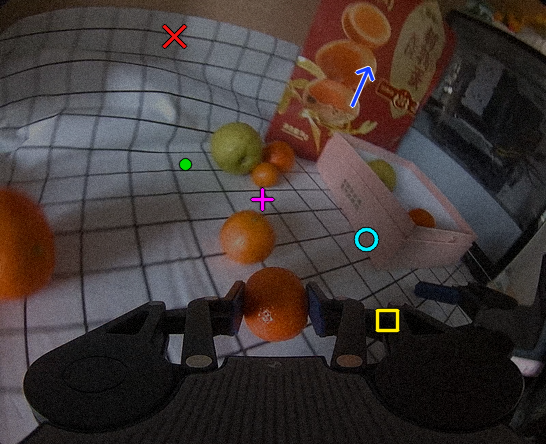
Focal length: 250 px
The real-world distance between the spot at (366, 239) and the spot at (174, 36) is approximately 35.2 centimeters.
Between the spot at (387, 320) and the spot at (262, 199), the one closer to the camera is the spot at (387, 320).
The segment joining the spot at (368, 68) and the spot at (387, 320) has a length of 34.9 centimeters.
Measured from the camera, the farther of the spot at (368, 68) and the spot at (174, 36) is the spot at (368, 68).
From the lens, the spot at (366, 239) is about 27.5 centimeters away.
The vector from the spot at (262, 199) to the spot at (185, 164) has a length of 9.7 centimeters.
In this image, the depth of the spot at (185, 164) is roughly 27.0 centimeters.
